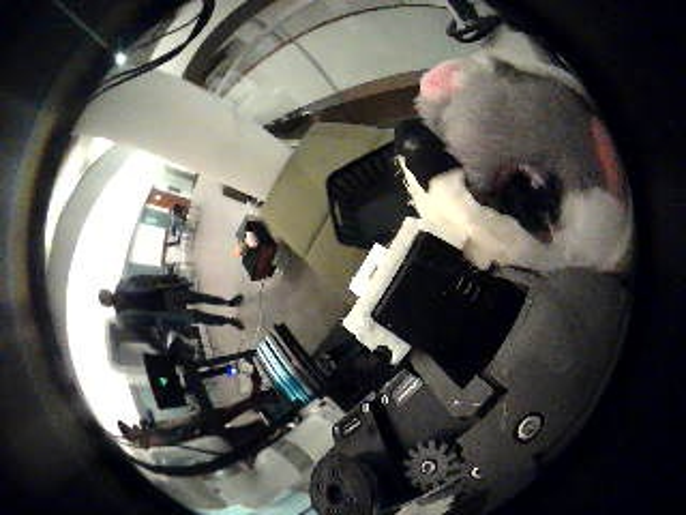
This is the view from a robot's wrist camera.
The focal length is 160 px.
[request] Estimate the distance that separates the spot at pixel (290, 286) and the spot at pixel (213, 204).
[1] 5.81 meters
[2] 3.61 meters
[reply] 2
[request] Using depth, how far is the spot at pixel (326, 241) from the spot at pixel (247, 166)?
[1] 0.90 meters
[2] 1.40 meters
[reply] 1
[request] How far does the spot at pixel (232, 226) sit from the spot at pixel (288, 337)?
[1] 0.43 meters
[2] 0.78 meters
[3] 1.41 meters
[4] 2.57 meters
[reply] 4
